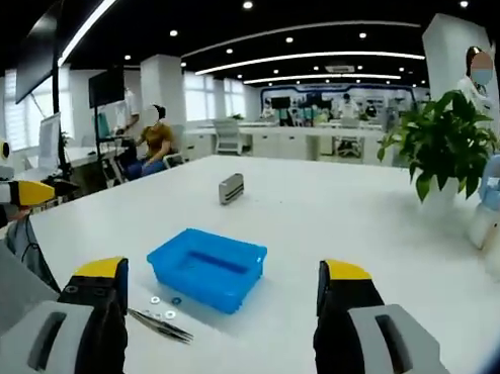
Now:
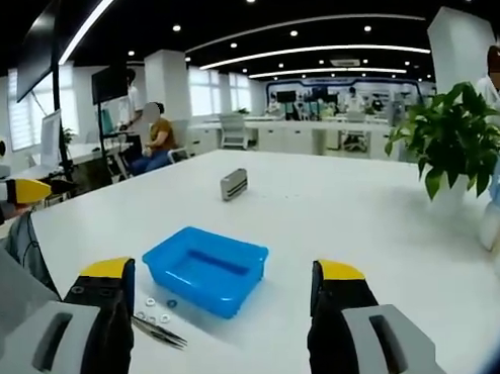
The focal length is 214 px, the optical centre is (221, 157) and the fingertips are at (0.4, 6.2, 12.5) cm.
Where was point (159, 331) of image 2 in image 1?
[165, 326]
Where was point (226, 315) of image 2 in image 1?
[228, 311]
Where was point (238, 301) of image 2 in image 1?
[239, 298]
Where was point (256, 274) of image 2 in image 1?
[256, 272]
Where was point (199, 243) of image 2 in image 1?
[201, 244]
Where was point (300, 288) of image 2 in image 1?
[298, 286]
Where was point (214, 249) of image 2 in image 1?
[214, 249]
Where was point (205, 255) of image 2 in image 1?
[207, 255]
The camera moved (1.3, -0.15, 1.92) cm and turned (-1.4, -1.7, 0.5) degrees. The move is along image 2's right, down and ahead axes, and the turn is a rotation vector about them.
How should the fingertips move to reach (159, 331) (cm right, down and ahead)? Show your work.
Match in image 1: (165, 326)
Lens distortion: too large to triangulate
Estimated depth ≈ 20.4 cm
Right of the camera ≈ -8.1 cm
Down from the camera ≈ 22.8 cm
From the fingertips = (right, down, depth) - fingertips = (-8.1, 22.8, 20.4) - (0.4, 6.2, 12.5) = (-8.5, 16.6, 7.9) cm
If I closed now, would that point be between the fingertips? no
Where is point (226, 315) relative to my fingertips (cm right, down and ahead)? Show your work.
Match in image 1: (228, 311)
Lens distortion: too large to triangulate
Estimated depth ≈ 22.5 cm
Right of the camera ≈ 0.6 cm
Down from the camera ≈ 20.7 cm
From the fingertips = (right, down, depth) - fingertips = (0.6, 20.7, 22.5) - (0.4, 6.2, 12.5) = (0.2, 14.5, 10.0) cm
If I closed now, would that point be between the fingertips? no
